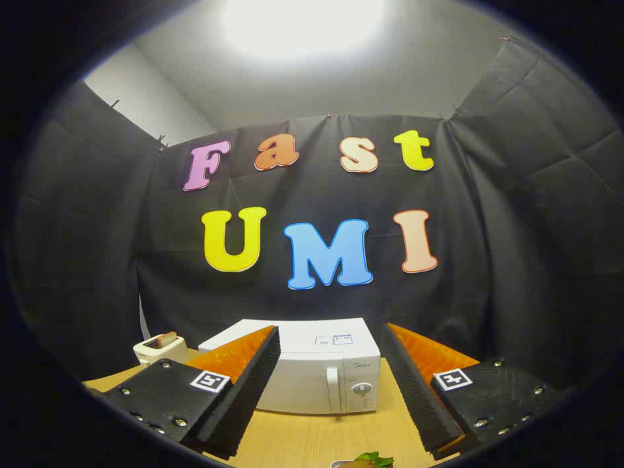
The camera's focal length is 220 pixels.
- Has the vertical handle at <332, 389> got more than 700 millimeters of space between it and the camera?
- nope
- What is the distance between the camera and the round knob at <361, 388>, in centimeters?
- Somewhere near 31.4 centimeters.
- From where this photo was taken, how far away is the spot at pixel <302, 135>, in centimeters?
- About 103.4 centimeters.
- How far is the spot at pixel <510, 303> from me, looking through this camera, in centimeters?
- Maybe 51.0 centimeters.
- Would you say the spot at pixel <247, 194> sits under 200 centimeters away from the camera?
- yep
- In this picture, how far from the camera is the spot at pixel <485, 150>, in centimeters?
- Maybe 68.9 centimeters.
